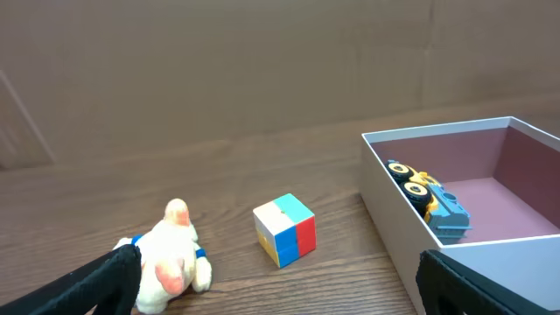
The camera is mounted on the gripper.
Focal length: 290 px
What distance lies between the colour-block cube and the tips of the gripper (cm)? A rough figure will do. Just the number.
20
